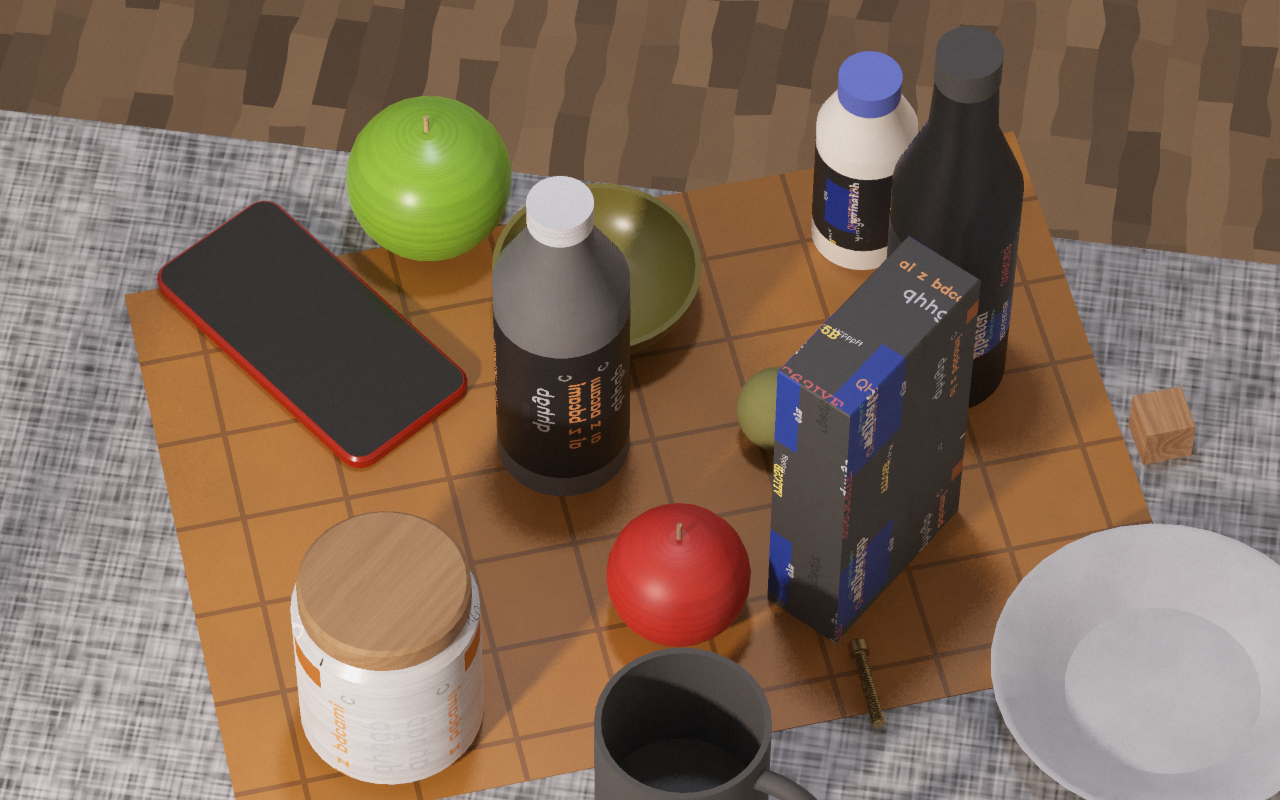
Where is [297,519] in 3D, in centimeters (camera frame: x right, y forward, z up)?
(-16.0, 234.6, -5.6)

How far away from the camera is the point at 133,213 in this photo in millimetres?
2451

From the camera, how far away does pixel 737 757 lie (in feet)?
7.430

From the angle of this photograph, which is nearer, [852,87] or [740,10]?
[852,87]

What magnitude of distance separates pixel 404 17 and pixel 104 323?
1024 mm

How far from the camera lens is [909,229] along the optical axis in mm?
2283

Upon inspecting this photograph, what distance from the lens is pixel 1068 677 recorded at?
2292mm

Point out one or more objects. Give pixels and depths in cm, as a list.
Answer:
- jar (388, 648): 217.6 cm
- bottle (966, 190): 225.7 cm

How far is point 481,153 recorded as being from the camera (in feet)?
7.840

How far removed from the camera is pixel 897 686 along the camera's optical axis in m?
2.293

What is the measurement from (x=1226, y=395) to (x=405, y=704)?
44.6 cm

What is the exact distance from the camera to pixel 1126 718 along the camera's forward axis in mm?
2279

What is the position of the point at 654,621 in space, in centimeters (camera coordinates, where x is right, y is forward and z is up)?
(0.7, 226.9, -10.0)

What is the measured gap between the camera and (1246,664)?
2296mm

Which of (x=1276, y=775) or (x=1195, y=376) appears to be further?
(x=1195, y=376)

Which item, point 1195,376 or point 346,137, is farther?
point 346,137

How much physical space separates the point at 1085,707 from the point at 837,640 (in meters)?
0.118

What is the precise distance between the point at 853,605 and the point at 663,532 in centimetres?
9.7
